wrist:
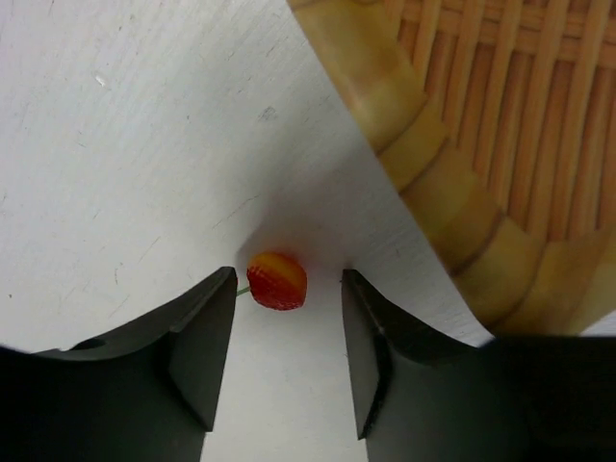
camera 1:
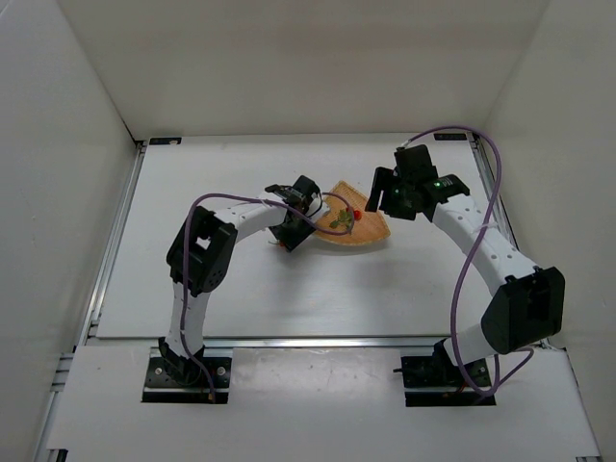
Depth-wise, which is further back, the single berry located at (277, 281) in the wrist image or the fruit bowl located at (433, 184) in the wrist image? The single berry
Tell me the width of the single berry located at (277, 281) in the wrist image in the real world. 2.2 centimeters
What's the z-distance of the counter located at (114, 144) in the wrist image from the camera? 13.1 centimeters
